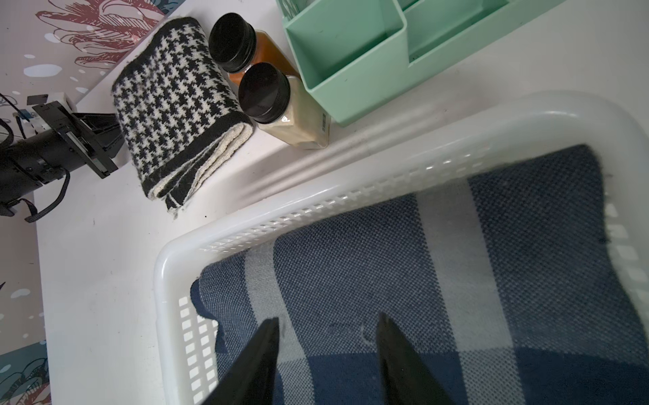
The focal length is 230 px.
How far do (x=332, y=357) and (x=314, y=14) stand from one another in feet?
0.878

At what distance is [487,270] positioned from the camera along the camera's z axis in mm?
133

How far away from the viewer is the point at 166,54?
1.033 feet

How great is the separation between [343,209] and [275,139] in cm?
15.6

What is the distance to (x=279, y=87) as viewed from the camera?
0.175 meters

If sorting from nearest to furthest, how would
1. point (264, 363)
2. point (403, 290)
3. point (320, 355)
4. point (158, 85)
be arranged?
point (264, 363)
point (403, 290)
point (320, 355)
point (158, 85)

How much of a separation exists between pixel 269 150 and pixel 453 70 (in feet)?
0.730

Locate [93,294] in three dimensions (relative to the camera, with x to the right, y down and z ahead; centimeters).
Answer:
(-44.0, 16.7, 43.2)

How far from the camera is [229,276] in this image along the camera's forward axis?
0.197 meters

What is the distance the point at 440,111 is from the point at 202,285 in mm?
278

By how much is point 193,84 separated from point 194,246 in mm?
202

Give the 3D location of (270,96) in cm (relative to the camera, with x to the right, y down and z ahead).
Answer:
(-4.2, -7.6, 17.7)

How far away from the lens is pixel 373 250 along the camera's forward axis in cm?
15.8

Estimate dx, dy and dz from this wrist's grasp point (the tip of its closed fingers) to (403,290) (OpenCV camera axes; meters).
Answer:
(0.054, 0.008, 0.062)

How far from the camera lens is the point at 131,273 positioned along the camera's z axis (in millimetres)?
393

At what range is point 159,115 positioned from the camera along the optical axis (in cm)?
31.5

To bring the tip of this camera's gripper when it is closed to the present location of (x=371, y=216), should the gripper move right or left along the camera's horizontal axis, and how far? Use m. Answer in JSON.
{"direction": "right", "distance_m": 0.033}

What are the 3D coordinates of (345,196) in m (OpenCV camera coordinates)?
(0.016, -0.003, 0.171)

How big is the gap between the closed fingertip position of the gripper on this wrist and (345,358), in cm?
10.8

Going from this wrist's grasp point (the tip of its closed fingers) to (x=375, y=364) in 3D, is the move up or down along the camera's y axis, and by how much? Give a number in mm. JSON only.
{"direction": "down", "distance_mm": 64}

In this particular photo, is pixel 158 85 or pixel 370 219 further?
pixel 158 85

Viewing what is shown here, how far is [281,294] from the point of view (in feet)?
0.597

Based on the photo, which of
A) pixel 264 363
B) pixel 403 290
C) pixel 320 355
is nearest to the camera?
pixel 264 363

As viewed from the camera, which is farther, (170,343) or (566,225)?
(170,343)

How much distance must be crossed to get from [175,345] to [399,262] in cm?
21.3

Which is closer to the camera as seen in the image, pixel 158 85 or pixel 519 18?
pixel 519 18

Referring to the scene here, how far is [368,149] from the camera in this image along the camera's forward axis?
0.826 ft
